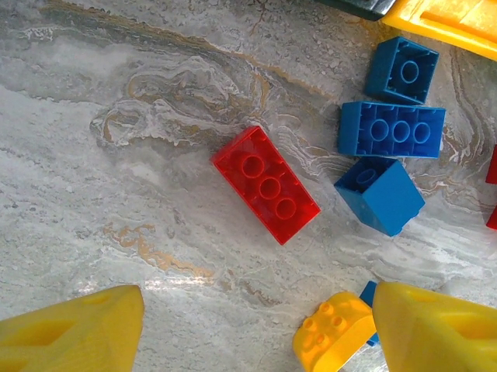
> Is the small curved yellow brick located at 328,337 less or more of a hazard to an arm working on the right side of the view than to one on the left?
More
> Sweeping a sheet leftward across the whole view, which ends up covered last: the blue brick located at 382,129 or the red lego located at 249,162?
The red lego
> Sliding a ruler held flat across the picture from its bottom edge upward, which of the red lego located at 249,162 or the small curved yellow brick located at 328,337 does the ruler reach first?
The small curved yellow brick
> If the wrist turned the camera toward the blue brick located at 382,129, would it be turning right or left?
Right
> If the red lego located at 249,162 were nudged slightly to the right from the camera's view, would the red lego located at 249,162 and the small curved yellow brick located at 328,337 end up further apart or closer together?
Closer together
